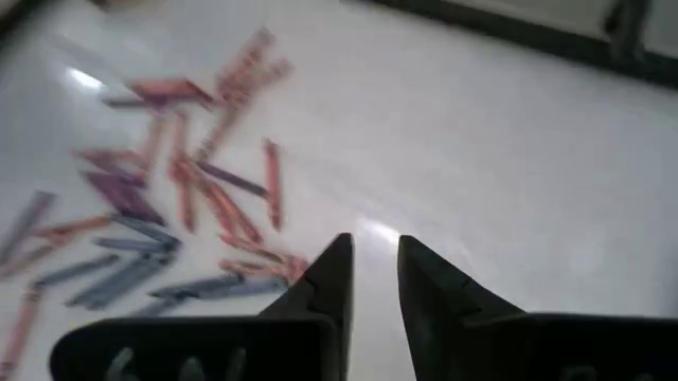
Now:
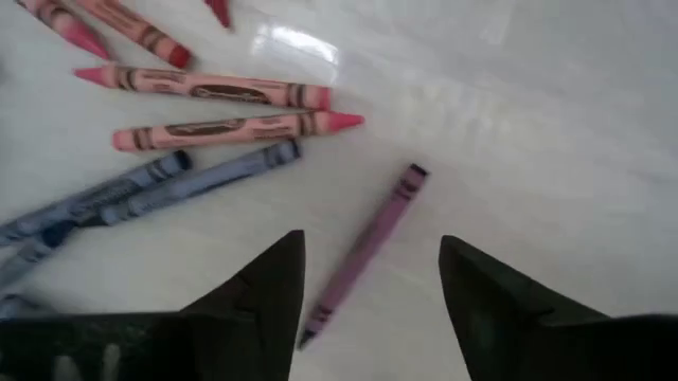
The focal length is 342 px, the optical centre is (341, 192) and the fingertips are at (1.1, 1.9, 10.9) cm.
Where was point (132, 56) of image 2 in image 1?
[241, 234]
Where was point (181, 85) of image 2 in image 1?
[253, 248]
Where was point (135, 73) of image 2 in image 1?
[239, 241]
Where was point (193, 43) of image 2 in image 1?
[263, 233]
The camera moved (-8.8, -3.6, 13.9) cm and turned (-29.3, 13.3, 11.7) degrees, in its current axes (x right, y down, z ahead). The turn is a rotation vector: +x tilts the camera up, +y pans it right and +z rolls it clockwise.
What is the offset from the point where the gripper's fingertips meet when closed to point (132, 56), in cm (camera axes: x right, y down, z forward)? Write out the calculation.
Match in image 1: (241, 234)
Lens distortion: small, but there's too little parallax to triangulate reliably
Estimated depth ≈ 12.5 cm
Right of the camera = (x − centre x) × depth ÷ focal length = (132 − 341) × 12.5 ÷ 342 = -7.6 cm
Down from the camera = (y − centre y) × depth ÷ focal length = (56 − 192) × 12.5 ÷ 342 = -5.0 cm
From the fingertips = (right, down, depth) − fingertips = (-7.6, -5.0, 12.5) − (1.1, 1.9, 10.9) = (-8.7, -6.9, 1.6) cm
Between the fingers? no
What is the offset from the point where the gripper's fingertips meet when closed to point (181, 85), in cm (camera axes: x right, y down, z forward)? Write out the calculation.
Match in image 1: (253, 248)
Lens distortion: small
With the camera's turn undone = (253, 248) rotated by (29.3, -13.3, -11.7) degrees = (151, 94)
Parallax in x = 151 − 181 = -30 px
Pixels from centre = 151 − 341 = -190 px
Depth = (focal length × move right − pixels from centre × move ahead) ÷ parallax = (342 × (-8.8) − (-190) × 13.9) ÷ (-30) = (-3009.6 − (-2641)) ÷ (-30) = -368.6 ÷ (-30) = 12.3 cm
Right of the camera = (x − centre x) × depth ÷ focal length = (181 − 341) × 12.3 ÷ 342 = -5.8 cm
Down from the camera = (y − centre y) × depth ÷ focal length = (85 − 192) × 12.3 ÷ 342 = -3.8 cm
From the fingertips = (right, down, depth) − fingertips = (-5.8, -3.8, 12.3) − (1.1, 1.9, 10.9) = (-6.9, -5.7, 1.4) cm
Between the fingers? no
